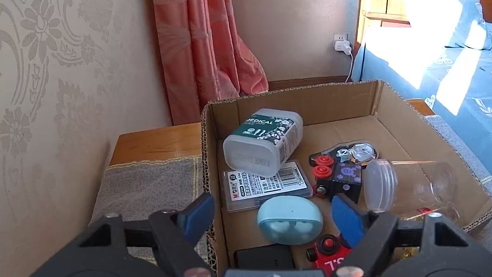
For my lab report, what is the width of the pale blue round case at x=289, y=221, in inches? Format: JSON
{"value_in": 2.3}
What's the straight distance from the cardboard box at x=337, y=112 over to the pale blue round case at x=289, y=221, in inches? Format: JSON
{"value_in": 7.9}
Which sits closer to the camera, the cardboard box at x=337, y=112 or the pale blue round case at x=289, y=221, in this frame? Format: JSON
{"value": "pale blue round case"}
